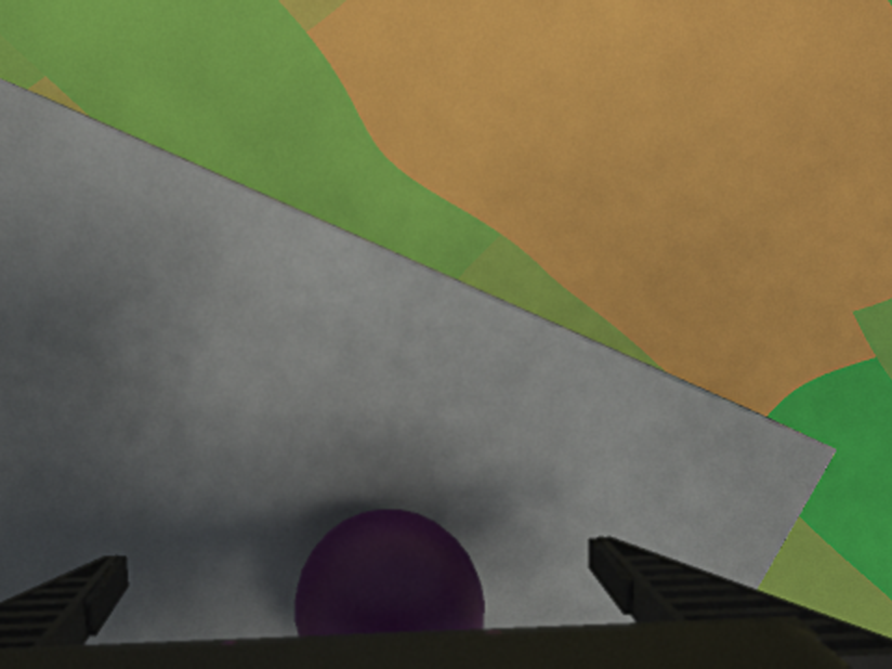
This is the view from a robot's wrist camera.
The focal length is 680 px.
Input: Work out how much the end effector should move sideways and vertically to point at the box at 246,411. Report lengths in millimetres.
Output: You'd go 27 millimetres to the left and 23 millimetres up.
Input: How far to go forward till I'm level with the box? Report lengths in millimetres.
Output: The box is 33 millimetres ahead.
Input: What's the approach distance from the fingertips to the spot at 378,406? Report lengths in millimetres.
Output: Approximately 33 millimetres.
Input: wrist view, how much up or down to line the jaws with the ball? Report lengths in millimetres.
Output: 3 millimetres down.
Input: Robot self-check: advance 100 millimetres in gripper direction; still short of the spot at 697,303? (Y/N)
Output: N
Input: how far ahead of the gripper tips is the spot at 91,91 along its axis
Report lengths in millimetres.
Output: 65 millimetres in the pointing direction.
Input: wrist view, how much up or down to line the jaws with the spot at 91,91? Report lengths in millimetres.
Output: Should be 107 millimetres up.
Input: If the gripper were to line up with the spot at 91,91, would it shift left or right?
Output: From what I can see, left.
